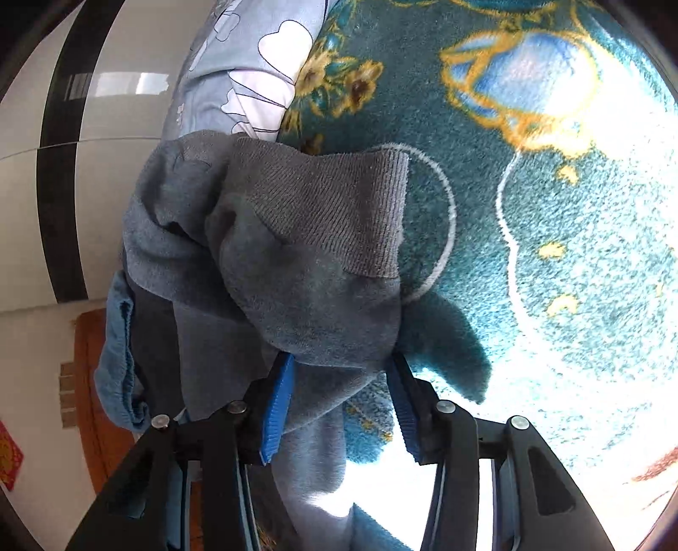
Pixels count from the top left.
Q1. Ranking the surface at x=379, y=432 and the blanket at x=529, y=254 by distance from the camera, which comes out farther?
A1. Between the surface at x=379, y=432 and the blanket at x=529, y=254, the object deeper in the scene is the surface at x=379, y=432.

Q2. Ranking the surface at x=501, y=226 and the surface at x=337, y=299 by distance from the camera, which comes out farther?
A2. Between the surface at x=501, y=226 and the surface at x=337, y=299, the object deeper in the scene is the surface at x=337, y=299.

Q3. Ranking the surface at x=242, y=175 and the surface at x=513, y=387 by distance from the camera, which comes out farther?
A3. Between the surface at x=242, y=175 and the surface at x=513, y=387, the object deeper in the scene is the surface at x=242, y=175.

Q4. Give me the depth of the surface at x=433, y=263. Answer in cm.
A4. The distance from the camera to the surface at x=433, y=263 is 8.6 cm.

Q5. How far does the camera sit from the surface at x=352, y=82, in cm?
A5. The surface at x=352, y=82 sits 9.7 cm from the camera.

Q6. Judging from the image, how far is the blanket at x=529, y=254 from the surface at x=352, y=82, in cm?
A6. The straight-line distance between the blanket at x=529, y=254 and the surface at x=352, y=82 is 10.9 cm.

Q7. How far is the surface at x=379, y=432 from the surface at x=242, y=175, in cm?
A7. The distance separating the surface at x=379, y=432 and the surface at x=242, y=175 is roughly 14.1 cm.

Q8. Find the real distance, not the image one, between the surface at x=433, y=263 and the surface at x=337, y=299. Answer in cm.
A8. The distance separating the surface at x=433, y=263 and the surface at x=337, y=299 is roughly 3.8 cm.

